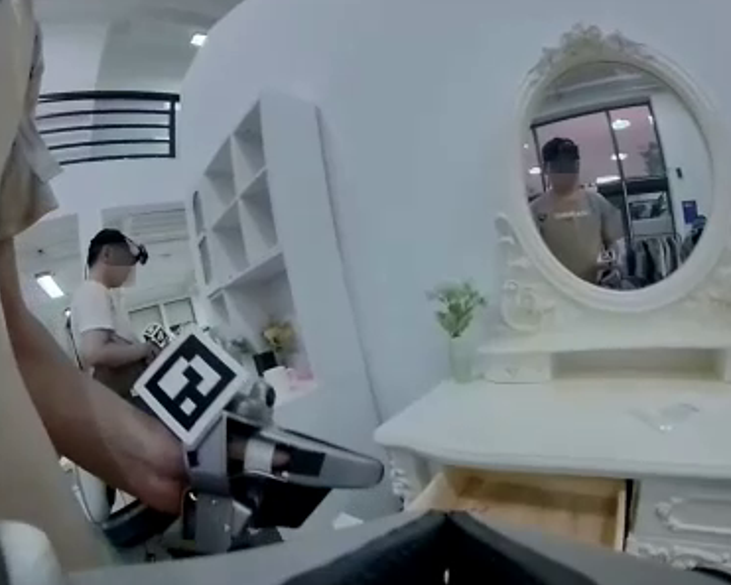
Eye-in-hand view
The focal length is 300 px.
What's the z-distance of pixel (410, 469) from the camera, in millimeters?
538 millimeters.
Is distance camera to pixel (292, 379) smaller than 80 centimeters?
No.
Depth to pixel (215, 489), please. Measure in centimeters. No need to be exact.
18 centimeters.
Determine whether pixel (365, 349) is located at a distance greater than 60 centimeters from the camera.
Yes.
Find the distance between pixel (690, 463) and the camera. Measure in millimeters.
185 millimeters.
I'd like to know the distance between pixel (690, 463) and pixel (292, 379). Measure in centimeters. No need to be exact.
127 centimeters.
